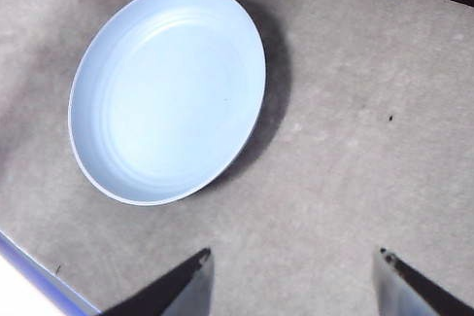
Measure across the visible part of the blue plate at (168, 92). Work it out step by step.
Actual span ≈ 19.9 cm
Edge pixels: (97, 188), (236, 2)
Span in pixels = √((236 - 97)² + (188 - 2)²) = 232 px
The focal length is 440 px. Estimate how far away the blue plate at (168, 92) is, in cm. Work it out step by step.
Distance = focal length · actual span / span in pixels = 440 · 19.9 / 232 = 37.7 cm
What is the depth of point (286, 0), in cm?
38.7
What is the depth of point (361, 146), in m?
0.338
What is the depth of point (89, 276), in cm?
39.9
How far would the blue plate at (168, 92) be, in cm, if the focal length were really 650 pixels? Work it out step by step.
Distance = focal length · actual span / span in pixels = 650 · 19.9 / 232 = 55.8 cm
